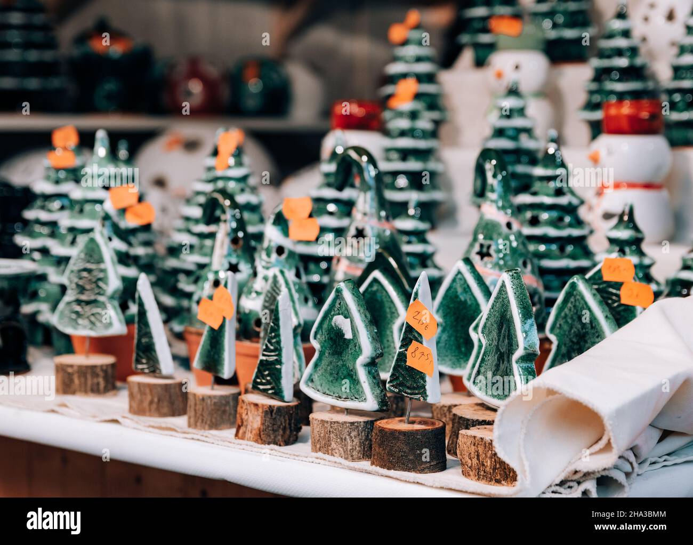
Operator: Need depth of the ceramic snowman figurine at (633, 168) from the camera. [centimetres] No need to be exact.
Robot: I'd say 132 cm.
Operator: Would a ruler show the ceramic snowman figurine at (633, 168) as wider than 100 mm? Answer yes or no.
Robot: No.
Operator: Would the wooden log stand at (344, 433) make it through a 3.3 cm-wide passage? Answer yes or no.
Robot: No.
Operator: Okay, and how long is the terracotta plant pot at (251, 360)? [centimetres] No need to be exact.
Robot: I'd guess 6 cm.
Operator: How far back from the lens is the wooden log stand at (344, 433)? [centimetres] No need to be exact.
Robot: Approximately 108 cm.
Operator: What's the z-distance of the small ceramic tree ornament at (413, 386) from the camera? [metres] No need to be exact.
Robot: About 1.06 m from the camera.
